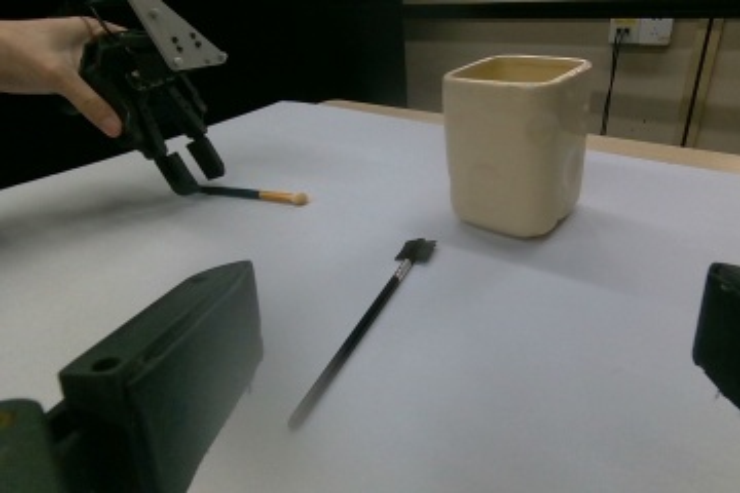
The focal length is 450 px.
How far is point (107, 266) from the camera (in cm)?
33.8
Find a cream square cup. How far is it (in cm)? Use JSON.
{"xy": [516, 97], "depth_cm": 26.4}
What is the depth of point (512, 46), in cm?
154.7
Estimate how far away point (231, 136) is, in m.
0.585
